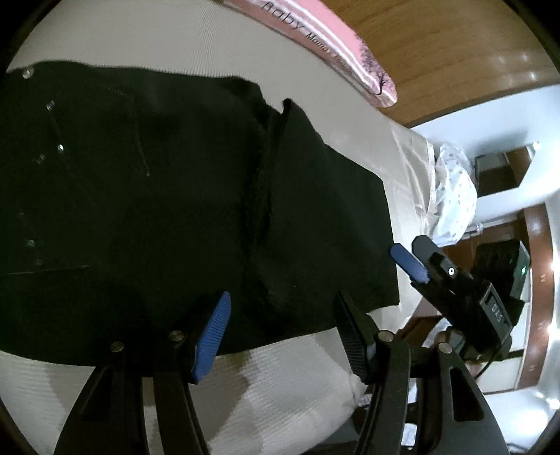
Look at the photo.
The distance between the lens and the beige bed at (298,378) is 16 centimetres.
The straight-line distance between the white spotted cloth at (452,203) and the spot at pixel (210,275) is 122 centimetres.
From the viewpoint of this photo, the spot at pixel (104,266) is 9 centimetres away.
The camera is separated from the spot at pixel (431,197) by 84 centimetres.
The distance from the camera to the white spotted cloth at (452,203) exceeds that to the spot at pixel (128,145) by 76 centimetres.
